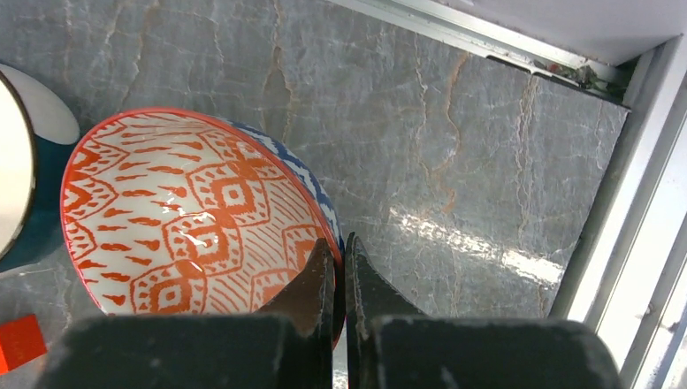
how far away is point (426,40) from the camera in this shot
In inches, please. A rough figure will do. 9
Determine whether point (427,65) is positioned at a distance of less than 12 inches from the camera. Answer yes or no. yes
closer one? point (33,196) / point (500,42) point (33,196)
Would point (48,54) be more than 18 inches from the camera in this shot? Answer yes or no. no
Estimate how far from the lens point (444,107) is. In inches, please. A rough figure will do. 9
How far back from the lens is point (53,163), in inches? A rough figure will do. 7
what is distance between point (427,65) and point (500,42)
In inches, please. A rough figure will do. 3
